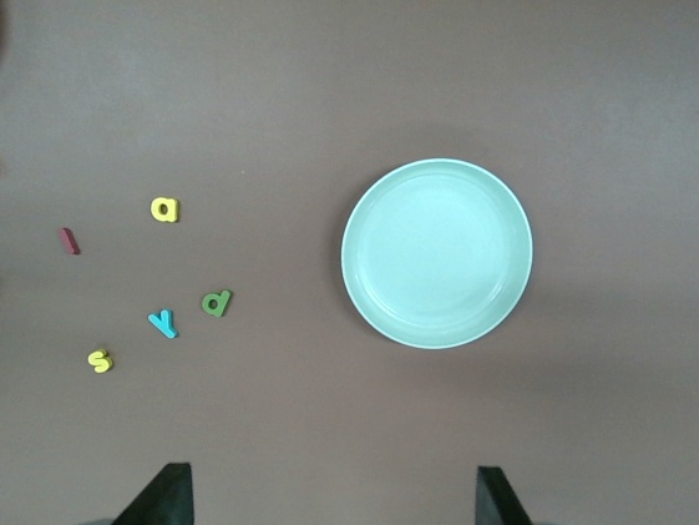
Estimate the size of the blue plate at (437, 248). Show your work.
Real span ≈ 19.9 cm
Edge pixels: (436, 158), (436, 348)
Span in pixels = 348 - 158 = 190 px
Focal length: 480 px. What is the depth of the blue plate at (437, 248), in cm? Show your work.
Distance from the camera = focal length * real span / span in pixels = 480 * 19.9 / 190 = 50.3 cm
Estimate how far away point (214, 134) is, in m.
0.490
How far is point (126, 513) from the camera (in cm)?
11.9
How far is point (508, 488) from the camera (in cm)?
13.1
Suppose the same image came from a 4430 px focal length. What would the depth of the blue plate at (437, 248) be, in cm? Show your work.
Distance from the camera = focal length * real span / span in pixels = 4430 * 19.9 / 190 = 464.0 cm
